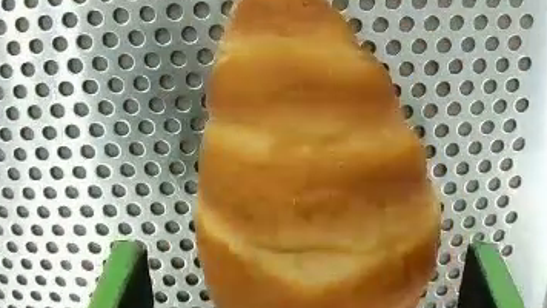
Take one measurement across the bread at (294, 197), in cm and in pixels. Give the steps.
True span ~ 6.3 cm
Endpoints: (200, 190), (437, 209)
Apparent span = sqrt((437 - 200)**2 + (209 - 190)**2) = 238 px
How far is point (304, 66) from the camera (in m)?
0.13
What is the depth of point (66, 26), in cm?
15.7
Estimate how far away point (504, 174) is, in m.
0.18
